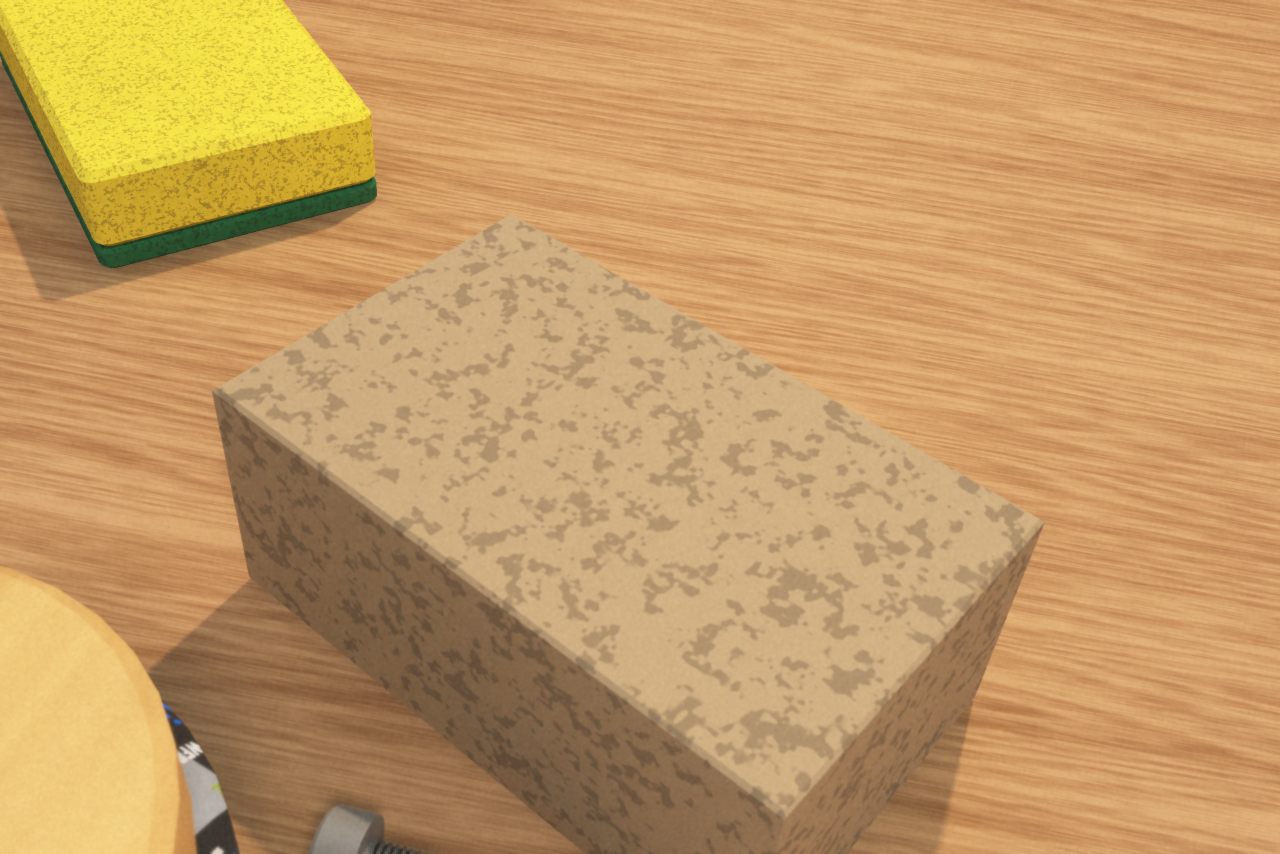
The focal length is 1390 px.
Question: Distance from point (726, 347) to point (64, 161), in centimeters? Round it.
Answer: 19

Question: Distance from the box at (619, 552) to the sponge at (186, 118), in centimeters? Round it.
Answer: 19

Question: Distance from point (489, 383) to point (557, 512), in centimeters? Round it.
Answer: 3

Question: Distance from point (1008, 649) to point (793, 110), in centimeters? Round it.
Answer: 20

Question: I want to know how far the sponge at (186, 118) is from the camera. Answer in centimeters. Round it.
Answer: 35

Question: What's the camera's distance to the box at (619, 552), in centimeters? Round it.
Answer: 22

Question: Point (1008, 649) — depth, in centimeters? Round it.
Answer: 28

